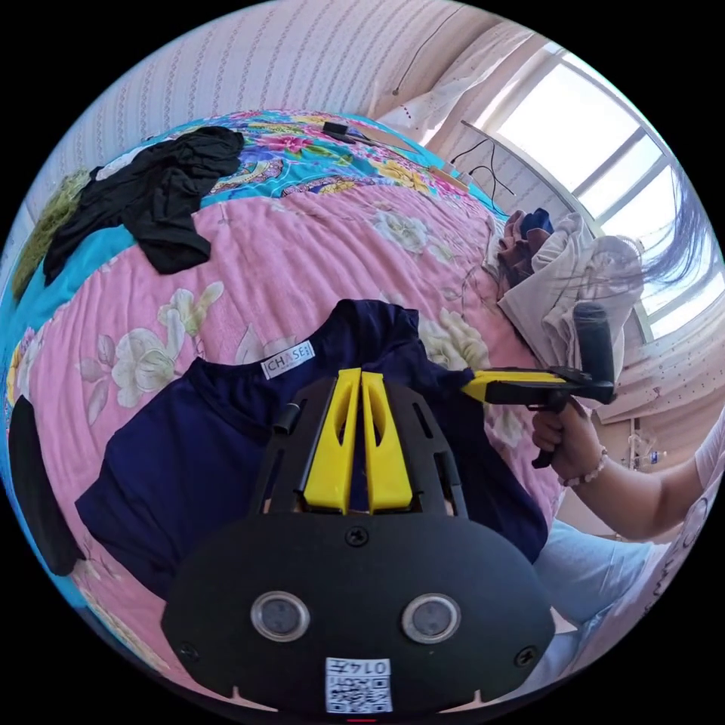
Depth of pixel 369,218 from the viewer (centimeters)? Depth: 32.8 cm.
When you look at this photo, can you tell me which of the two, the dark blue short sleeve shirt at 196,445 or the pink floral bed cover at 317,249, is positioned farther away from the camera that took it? The pink floral bed cover is deeper.
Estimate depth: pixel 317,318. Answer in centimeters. Around 23.9 cm.
